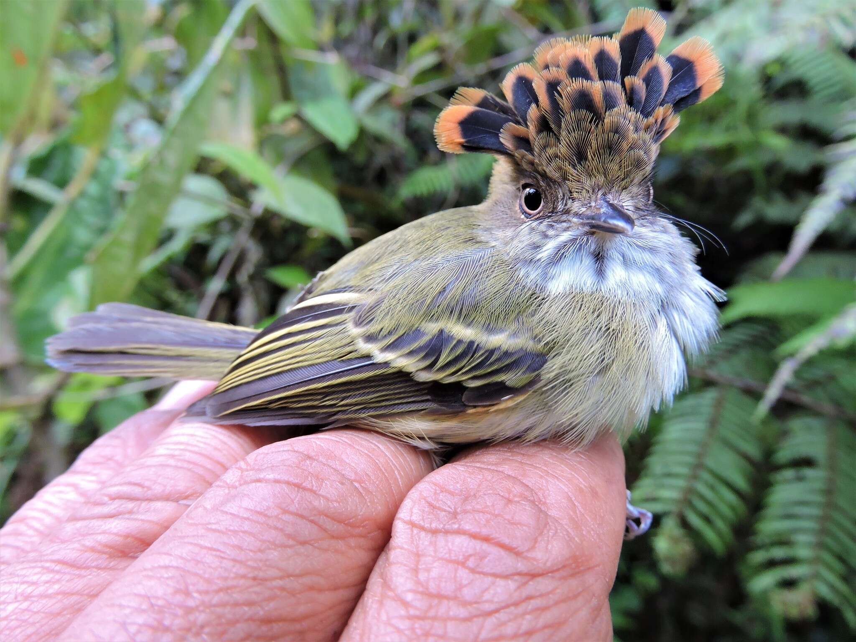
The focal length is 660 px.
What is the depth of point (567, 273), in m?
0.08
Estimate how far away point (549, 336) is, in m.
0.07
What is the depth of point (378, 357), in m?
0.07
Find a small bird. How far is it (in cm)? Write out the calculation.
Location: (484, 281)
Edges: (191, 414), (720, 85)
Span in the image = √((720 - 191)² + (414 - 85)²) = 623 px
True span ≈ 7.1 cm
Depth = focal length × true span / span in the image = 660 × 7.1 / 623 = 7.5 cm
